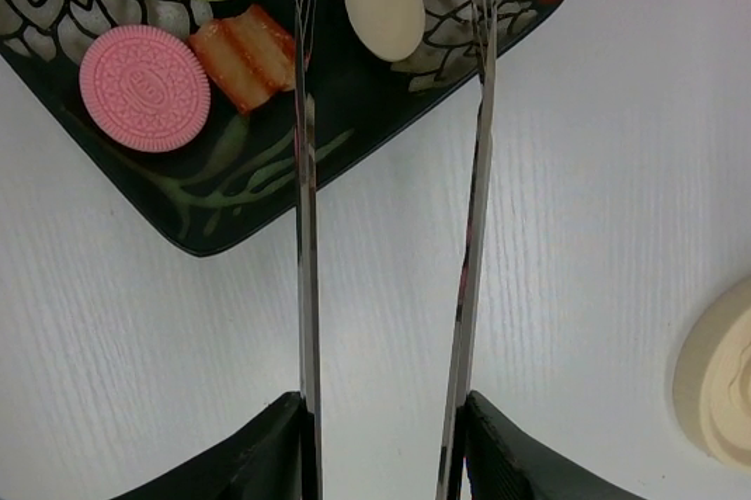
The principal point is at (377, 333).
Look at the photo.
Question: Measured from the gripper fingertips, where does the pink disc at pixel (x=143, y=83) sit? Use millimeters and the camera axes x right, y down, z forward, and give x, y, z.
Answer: -85, -109, 47

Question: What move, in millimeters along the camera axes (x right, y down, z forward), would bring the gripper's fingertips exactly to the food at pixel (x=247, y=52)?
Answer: -49, -123, 52

